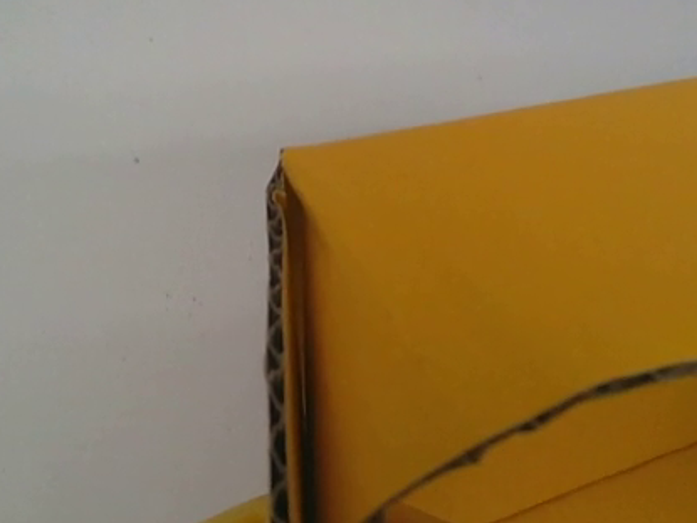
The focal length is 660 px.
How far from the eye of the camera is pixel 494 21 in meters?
0.350

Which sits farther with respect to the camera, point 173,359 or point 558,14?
point 558,14

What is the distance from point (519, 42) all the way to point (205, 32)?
15.7 centimetres

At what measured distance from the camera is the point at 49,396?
0.207 m

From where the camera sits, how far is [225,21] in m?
0.318

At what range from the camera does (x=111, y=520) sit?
0.190m

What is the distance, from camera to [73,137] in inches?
10.46

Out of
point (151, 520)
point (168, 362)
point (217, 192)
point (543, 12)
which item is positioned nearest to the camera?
point (151, 520)

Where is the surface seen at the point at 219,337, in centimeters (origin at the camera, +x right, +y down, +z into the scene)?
(-4.6, 2.7, 22.9)

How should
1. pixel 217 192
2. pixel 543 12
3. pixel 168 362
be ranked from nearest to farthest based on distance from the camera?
pixel 168 362 → pixel 217 192 → pixel 543 12

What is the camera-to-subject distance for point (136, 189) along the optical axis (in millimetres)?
258

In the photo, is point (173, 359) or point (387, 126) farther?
point (387, 126)

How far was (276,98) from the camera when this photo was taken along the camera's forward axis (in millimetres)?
296

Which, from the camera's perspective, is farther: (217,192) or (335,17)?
(335,17)

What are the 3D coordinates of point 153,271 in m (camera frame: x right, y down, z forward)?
(-0.072, 0.004, 0.239)

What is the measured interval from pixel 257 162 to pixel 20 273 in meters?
0.103

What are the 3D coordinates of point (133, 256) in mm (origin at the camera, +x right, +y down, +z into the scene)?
(-80, -2, 241)

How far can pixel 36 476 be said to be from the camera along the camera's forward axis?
0.193 metres

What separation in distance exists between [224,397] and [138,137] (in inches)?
4.77

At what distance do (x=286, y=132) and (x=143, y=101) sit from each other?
0.208 ft

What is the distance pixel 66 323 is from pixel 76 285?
16 mm

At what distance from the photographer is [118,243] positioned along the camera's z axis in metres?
0.243

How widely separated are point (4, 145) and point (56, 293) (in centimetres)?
7.5
